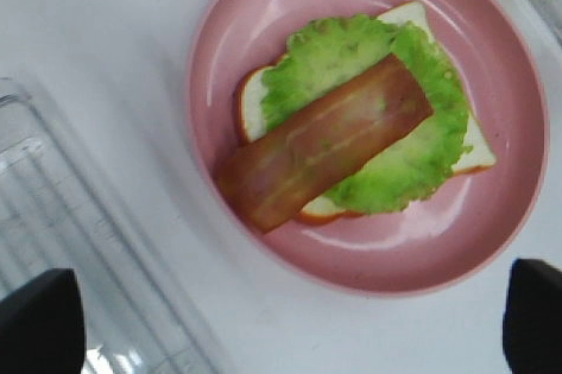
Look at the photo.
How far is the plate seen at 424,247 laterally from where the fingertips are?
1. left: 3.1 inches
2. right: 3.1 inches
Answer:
2.
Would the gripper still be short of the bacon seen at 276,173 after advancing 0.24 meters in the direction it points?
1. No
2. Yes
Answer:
1.
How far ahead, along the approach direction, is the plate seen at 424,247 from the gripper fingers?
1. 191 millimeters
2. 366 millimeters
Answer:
1.
